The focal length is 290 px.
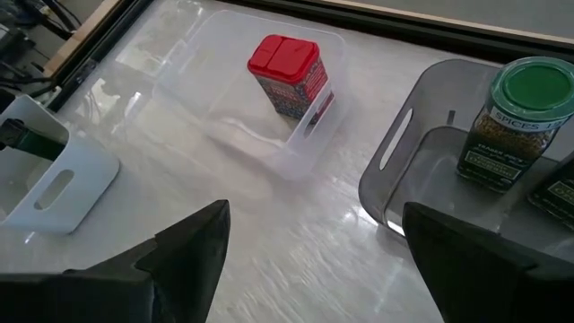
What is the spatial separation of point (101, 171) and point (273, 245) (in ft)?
0.877

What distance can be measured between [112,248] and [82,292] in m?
0.393

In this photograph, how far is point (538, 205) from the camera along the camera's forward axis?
0.736 feet

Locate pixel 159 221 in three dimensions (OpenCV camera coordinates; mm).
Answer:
(-164, 72, 360)

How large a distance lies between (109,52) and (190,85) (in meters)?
0.269

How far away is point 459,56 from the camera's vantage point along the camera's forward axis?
0.310 metres

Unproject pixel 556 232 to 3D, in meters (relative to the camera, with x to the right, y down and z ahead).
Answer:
(0.206, 0.054, 0.222)

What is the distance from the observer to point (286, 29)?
0.421 meters

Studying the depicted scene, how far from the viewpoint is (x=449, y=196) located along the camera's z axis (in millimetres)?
258

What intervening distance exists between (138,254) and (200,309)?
2.7 centimetres

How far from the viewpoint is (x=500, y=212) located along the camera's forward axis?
240 millimetres

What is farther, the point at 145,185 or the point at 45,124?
the point at 45,124

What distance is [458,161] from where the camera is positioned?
0.816ft

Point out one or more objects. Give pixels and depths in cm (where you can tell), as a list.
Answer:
- grey tray [404, 179]: 27.8 cm
- clear tray [268, 117]

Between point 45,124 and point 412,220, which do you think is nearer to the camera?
point 412,220

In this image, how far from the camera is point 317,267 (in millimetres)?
273

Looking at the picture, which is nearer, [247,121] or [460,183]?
[460,183]

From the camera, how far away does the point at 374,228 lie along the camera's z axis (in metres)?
0.270
